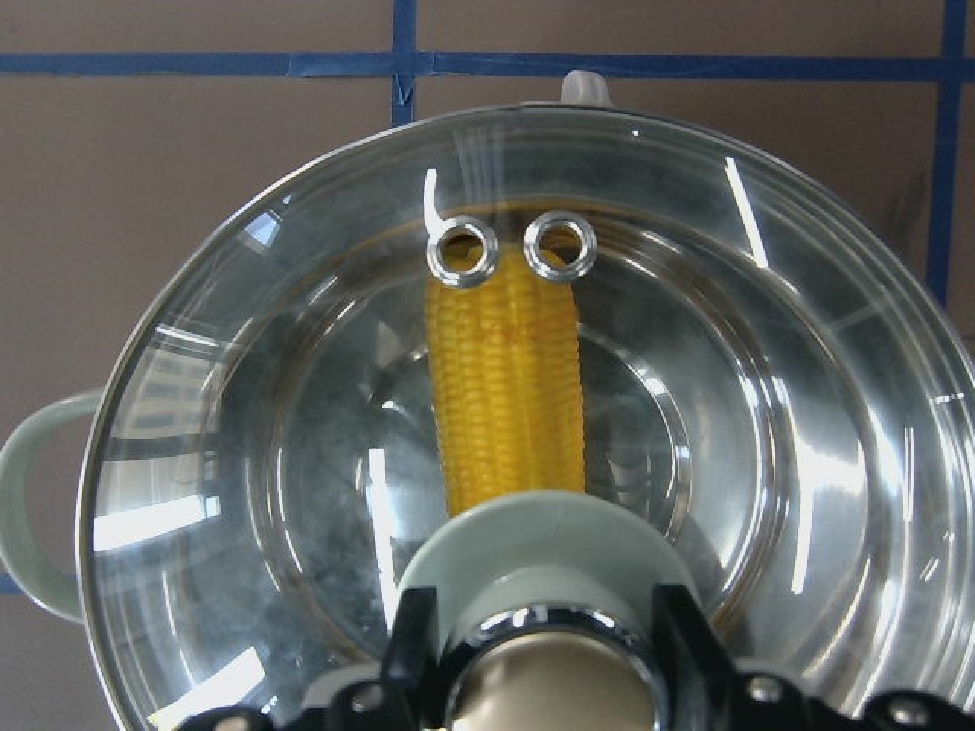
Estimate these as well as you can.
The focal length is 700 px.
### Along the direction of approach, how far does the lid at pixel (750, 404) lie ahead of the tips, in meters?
0.10 m

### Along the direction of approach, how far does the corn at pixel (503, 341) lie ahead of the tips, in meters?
0.07 m

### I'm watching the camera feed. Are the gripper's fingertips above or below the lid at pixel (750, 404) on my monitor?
below

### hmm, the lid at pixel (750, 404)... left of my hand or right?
right

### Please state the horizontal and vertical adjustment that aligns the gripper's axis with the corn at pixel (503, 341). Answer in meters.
left: 0.01 m, up: 0.06 m

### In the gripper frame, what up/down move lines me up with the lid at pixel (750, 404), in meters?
up: 0.04 m

